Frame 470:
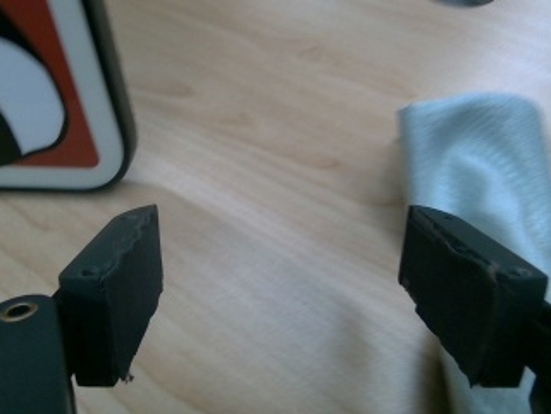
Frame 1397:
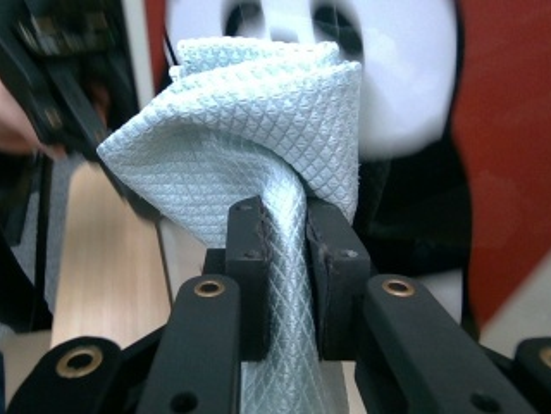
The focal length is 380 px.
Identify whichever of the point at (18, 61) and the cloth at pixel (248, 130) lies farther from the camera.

point at (18, 61)

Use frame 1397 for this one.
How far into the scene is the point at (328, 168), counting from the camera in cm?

9.3

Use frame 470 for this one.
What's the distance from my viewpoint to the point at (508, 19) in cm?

21.9

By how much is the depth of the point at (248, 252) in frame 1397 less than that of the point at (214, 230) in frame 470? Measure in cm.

7.8

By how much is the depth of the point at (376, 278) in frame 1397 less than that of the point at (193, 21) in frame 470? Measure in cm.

14.4

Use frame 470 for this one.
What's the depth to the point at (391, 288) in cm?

14.2

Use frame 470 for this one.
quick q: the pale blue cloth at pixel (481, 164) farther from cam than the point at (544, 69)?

No

